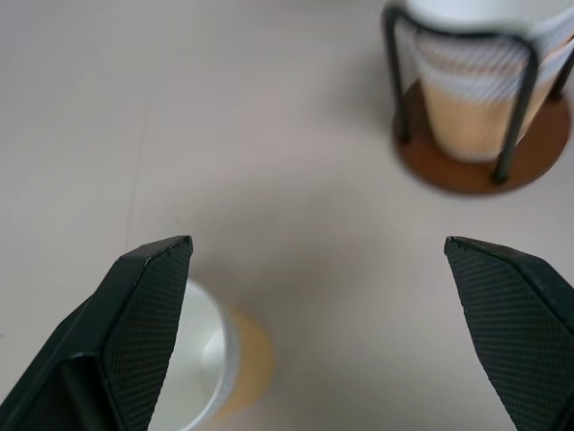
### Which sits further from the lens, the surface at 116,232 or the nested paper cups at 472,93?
The surface at 116,232

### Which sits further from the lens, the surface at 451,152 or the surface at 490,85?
The surface at 451,152

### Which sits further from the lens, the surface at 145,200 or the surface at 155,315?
The surface at 145,200

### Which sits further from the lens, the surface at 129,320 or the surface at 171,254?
The surface at 171,254

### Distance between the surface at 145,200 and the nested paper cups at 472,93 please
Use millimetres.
258 mm

